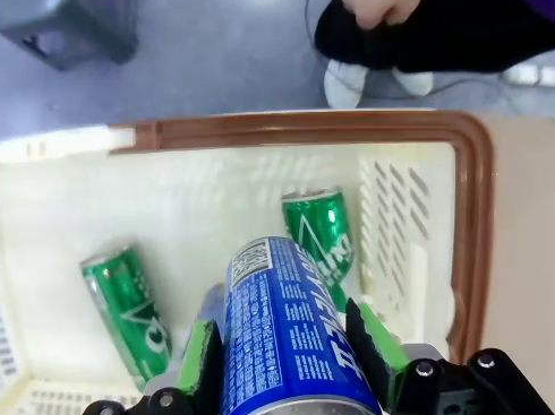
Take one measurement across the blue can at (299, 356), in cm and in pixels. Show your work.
Physical span ≈ 4.4 cm
Edge pixels: (223, 360), (354, 354)
Apparent span = sqrt((354 - 223)^2 + (360 - 354)^2) = 131 px
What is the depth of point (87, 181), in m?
0.35
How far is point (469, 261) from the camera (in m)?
0.16
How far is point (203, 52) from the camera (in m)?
1.19
